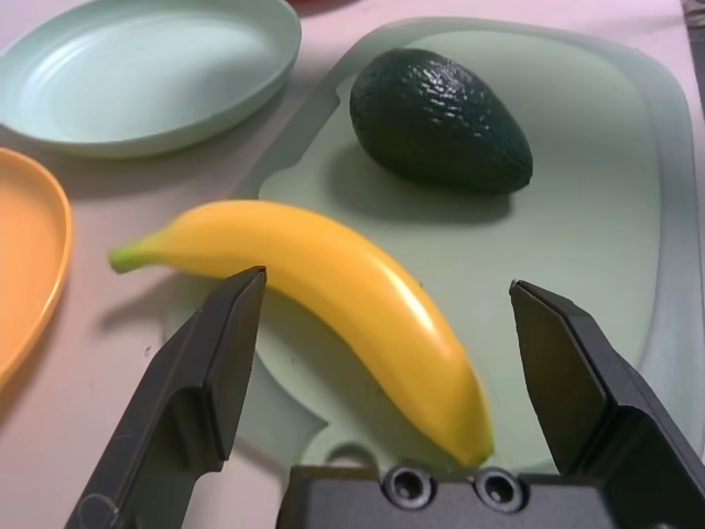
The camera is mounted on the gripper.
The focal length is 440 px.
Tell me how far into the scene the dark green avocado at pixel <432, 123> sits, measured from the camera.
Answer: Approximately 20.2 cm.
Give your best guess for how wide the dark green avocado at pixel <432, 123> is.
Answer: Approximately 8.4 cm.
